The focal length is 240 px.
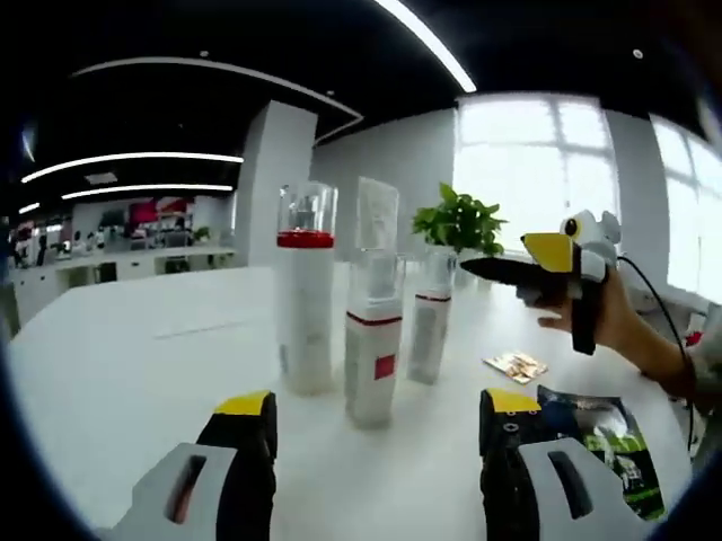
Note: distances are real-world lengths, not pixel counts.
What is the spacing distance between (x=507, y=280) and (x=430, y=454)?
0.190 meters

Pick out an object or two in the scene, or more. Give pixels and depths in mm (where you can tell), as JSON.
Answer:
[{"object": "small gold sachet", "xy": [516, 365], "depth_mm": 233}, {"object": "slim bottle", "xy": [430, 321], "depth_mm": 194}, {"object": "red band", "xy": [305, 240]}, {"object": "white tube", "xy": [376, 220], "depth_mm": 233}, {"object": "dark green packet", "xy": [598, 434]}, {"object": "potted plant", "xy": [457, 220], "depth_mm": 798}]

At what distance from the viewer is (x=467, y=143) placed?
2.078 meters

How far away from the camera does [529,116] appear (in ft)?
5.089

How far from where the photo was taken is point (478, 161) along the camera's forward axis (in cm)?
203.9

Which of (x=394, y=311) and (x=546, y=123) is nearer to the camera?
(x=394, y=311)

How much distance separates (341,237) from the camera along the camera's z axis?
3.350 meters

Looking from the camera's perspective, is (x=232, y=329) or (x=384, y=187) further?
(x=232, y=329)

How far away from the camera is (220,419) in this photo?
0.227 feet

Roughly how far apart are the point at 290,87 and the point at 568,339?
10.104 ft

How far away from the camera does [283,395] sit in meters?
0.173

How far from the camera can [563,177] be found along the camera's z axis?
149.6cm

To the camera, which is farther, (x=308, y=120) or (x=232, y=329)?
(x=308, y=120)

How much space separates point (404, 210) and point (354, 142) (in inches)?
56.57

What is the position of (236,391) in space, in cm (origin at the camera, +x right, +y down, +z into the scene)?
(-11.4, 9.0, 16.4)

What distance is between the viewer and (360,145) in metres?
3.000

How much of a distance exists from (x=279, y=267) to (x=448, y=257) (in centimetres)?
13.6

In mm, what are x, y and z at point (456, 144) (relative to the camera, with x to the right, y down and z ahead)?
(909, -1511, 2149)
